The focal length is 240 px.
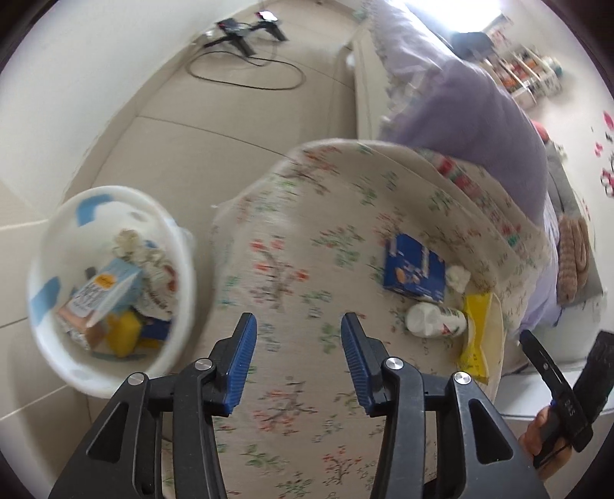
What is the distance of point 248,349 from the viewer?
0.321 feet

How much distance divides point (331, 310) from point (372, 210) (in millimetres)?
124

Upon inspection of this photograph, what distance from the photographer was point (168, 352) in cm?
15.2

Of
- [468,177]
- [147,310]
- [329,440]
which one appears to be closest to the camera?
[329,440]

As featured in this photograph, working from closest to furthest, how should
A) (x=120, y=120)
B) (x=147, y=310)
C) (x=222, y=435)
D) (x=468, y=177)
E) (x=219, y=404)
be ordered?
1. (x=219, y=404)
2. (x=222, y=435)
3. (x=468, y=177)
4. (x=147, y=310)
5. (x=120, y=120)

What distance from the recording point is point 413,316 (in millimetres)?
237

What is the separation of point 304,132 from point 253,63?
0.414 meters

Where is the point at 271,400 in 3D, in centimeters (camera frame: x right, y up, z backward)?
(-2.4, -11.9, -17.1)

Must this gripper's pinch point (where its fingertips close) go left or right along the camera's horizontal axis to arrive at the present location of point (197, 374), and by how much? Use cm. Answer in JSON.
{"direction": "left", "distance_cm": 3.5}

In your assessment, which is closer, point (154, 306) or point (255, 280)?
point (255, 280)

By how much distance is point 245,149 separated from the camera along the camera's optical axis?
23.21 inches

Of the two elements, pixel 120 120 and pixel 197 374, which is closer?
pixel 197 374

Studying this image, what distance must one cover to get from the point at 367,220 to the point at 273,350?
168 mm

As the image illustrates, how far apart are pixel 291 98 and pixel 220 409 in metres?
0.901

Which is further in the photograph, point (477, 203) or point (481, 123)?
point (477, 203)

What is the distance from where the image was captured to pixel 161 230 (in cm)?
18.1

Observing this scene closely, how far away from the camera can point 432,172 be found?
21.5cm

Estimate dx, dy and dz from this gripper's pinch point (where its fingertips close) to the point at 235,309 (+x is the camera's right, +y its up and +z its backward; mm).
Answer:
(-51, -5, -47)

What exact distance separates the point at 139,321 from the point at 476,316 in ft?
1.464

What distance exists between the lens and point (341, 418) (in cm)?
19.2

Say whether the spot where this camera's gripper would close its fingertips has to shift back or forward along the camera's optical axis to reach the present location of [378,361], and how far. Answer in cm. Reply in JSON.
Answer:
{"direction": "back", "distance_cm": 5.2}

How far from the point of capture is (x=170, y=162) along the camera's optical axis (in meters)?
0.494

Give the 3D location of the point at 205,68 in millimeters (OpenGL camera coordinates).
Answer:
(-345, 690, -593)

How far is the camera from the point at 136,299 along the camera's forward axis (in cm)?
23.9

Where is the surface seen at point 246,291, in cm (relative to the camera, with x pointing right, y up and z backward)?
(-4.3, -2.6, -18.4)

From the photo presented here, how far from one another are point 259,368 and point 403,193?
233mm

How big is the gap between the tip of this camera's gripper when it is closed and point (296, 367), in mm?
82
